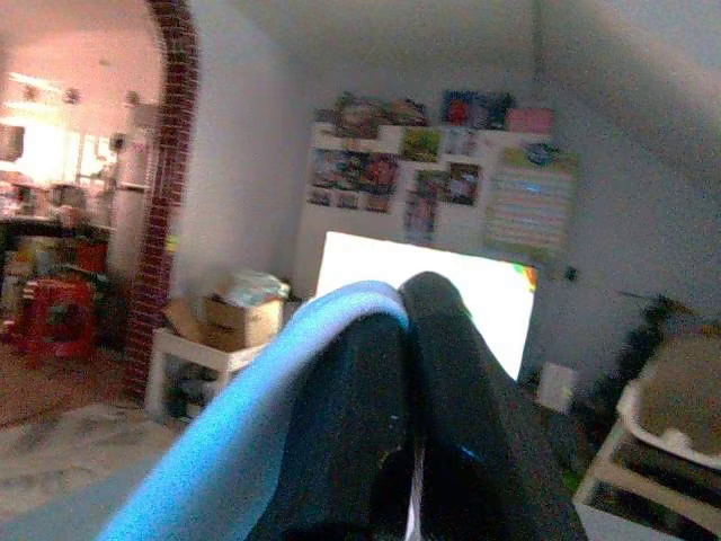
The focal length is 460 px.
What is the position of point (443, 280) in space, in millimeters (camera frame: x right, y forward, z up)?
(16, 89, -3)

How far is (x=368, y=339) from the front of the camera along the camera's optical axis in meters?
0.070

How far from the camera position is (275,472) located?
69 millimetres

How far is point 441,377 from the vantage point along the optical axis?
0.210 ft

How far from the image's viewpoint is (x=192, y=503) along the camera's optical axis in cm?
6.3

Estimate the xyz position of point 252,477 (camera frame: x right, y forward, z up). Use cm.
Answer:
(-1.6, 6.7, -3.1)

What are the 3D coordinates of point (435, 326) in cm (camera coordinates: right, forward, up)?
(1.2, 7.4, -1.0)

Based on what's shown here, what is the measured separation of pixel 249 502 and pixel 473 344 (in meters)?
0.041

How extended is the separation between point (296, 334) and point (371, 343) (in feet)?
0.040

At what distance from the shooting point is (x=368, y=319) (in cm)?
7.5

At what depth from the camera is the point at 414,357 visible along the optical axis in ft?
0.234

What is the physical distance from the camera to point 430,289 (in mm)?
85

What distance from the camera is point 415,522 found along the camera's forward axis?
0.219 feet

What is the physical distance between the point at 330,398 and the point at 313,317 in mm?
17

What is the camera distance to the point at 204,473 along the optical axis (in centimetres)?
6.4

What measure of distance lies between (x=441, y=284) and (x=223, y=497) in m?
0.051
